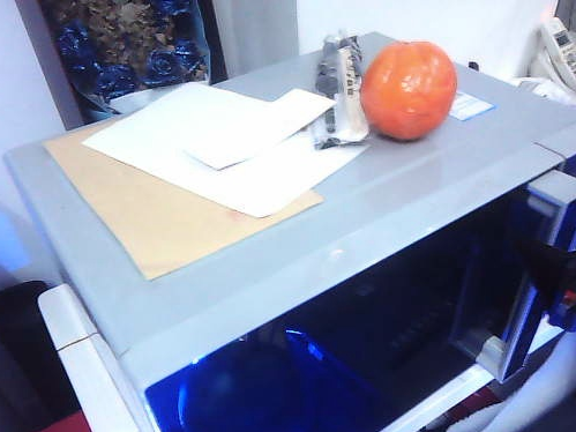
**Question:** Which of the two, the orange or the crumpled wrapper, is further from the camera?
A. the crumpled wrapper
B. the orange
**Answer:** A. the crumpled wrapper

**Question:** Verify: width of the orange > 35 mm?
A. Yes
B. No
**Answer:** A. Yes

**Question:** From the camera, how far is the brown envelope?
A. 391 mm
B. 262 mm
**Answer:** A. 391 mm

